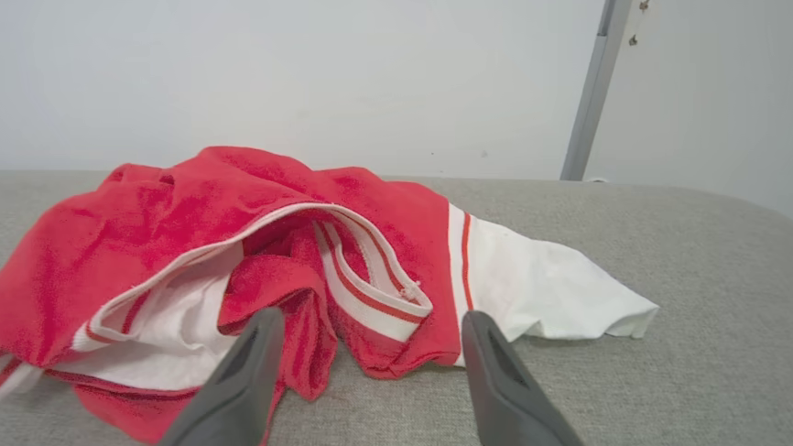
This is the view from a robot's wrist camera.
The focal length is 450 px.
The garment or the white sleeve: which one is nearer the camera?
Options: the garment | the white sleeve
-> the garment
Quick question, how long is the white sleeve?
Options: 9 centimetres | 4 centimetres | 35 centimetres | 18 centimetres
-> 9 centimetres
